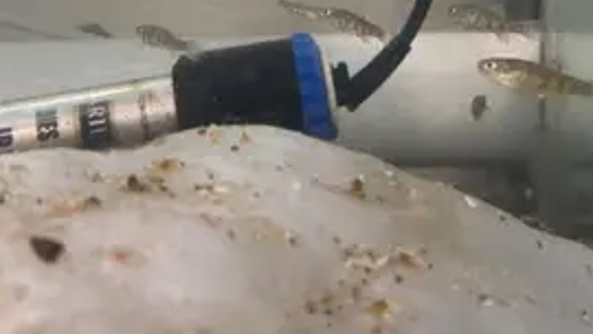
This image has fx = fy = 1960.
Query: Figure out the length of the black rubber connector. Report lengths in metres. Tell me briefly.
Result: The object referred to as the black rubber connector is roughly 0.041 m long.
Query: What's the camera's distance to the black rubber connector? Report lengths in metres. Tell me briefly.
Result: The black rubber connector is at a depth of 0.660 m.
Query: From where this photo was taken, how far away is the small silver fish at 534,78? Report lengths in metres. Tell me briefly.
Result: The small silver fish at 534,78 has a depth from the camera of 0.740 m.
